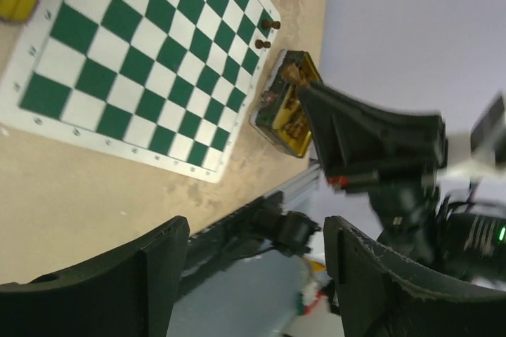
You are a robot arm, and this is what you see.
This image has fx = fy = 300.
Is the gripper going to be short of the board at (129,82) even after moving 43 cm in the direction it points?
no
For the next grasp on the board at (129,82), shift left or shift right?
Left, judging by the image.
